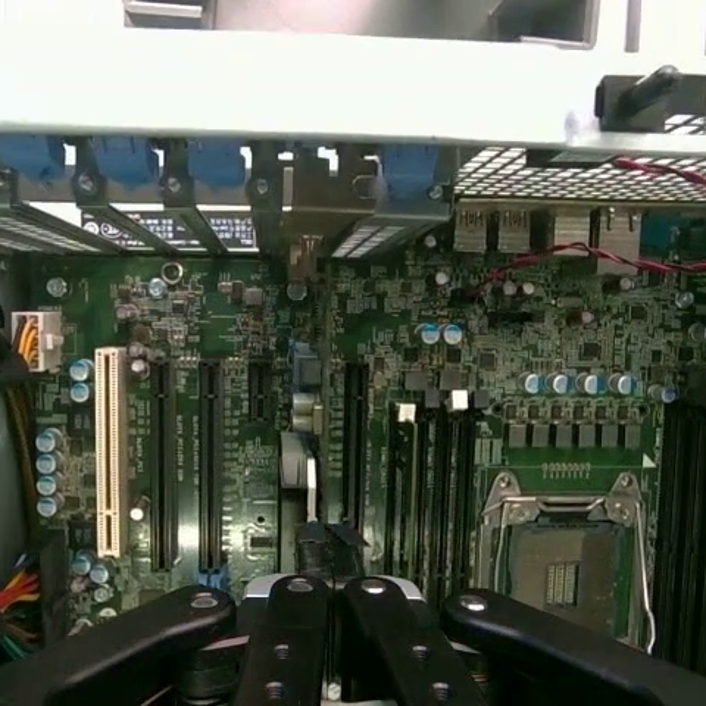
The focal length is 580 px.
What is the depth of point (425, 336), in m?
0.243
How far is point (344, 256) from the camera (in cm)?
23.5
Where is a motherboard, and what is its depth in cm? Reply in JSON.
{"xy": [465, 415], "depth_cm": 24.2}
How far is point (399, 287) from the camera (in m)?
0.247
